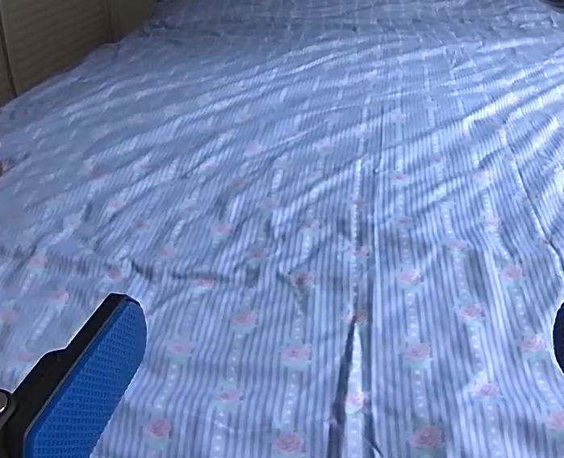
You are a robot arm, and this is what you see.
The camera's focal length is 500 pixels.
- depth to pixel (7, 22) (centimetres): 166.2
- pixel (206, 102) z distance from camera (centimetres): 88.8
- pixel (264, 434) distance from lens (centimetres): 36.4
